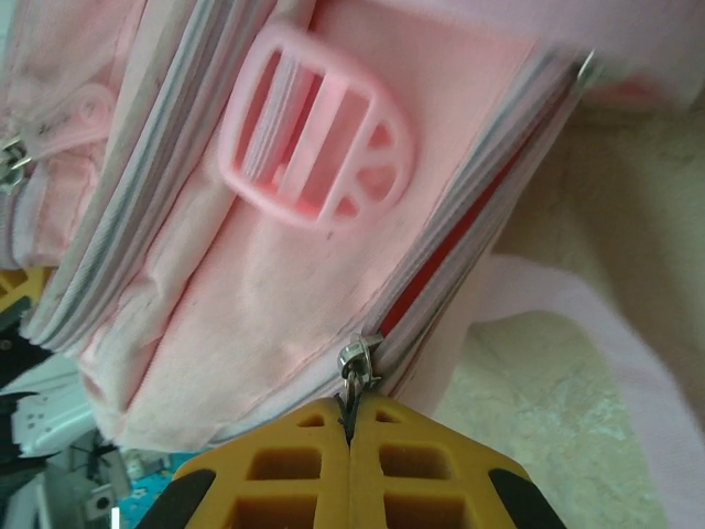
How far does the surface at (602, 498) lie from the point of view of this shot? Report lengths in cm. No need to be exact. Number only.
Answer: 17
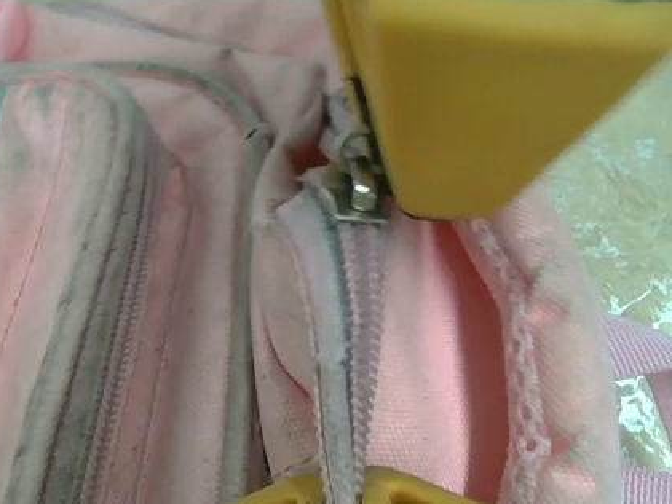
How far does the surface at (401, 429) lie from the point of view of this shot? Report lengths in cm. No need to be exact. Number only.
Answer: 10
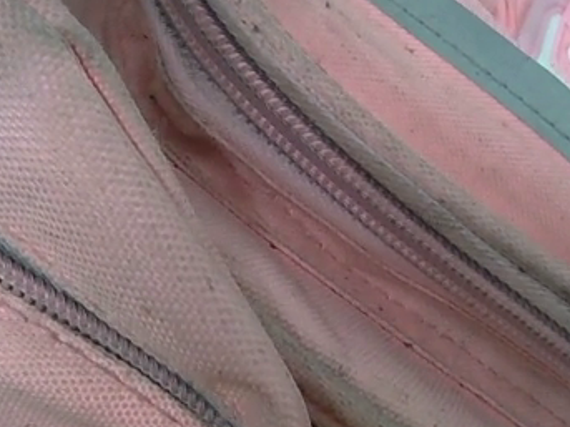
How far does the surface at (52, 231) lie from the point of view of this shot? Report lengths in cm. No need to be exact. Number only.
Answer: 8
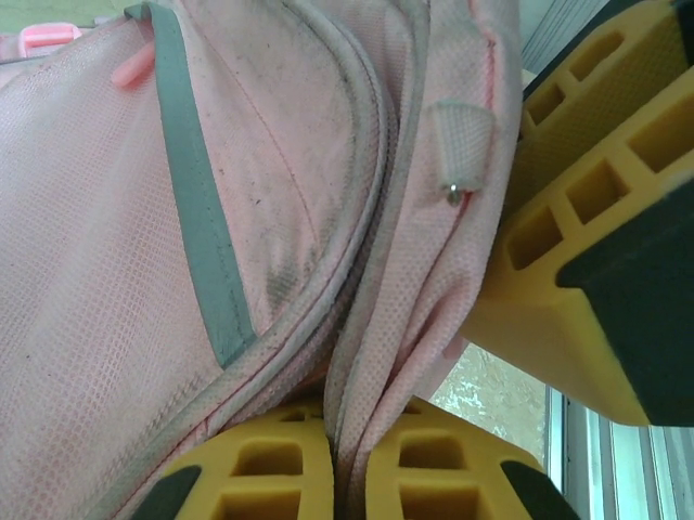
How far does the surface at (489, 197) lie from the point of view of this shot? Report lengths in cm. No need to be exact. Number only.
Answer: 7
